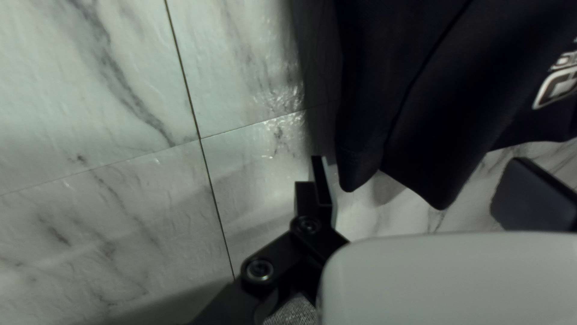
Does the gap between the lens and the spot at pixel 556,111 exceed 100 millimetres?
Yes.
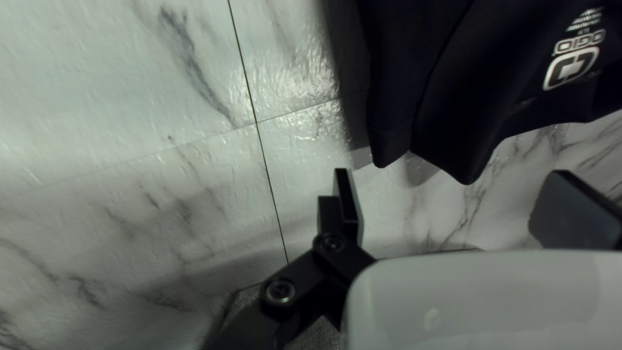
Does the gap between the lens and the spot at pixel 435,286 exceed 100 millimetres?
No.
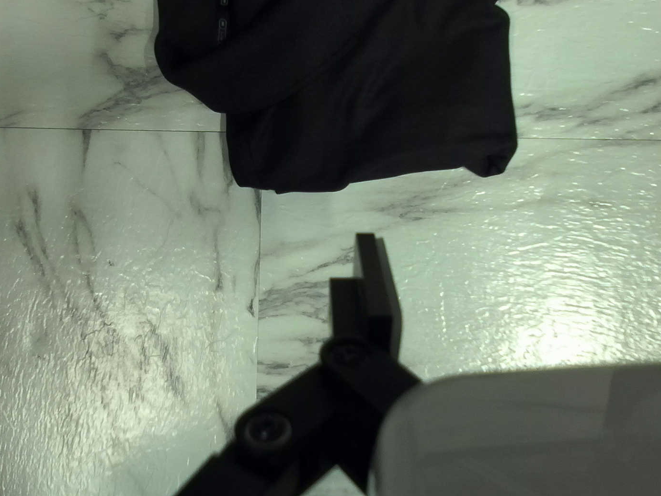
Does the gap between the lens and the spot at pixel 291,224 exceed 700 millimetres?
No.
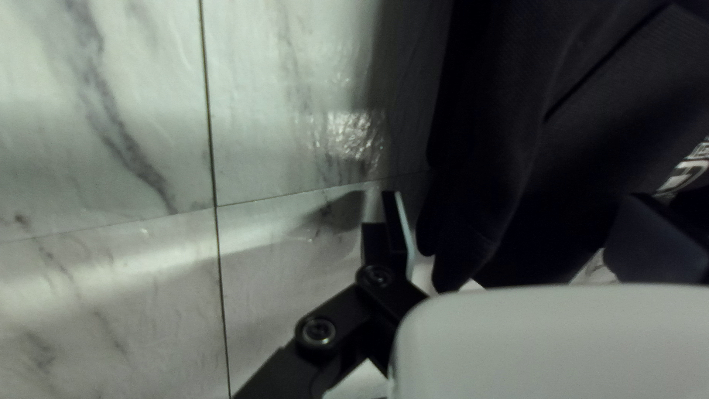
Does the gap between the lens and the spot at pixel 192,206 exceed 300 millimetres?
No.
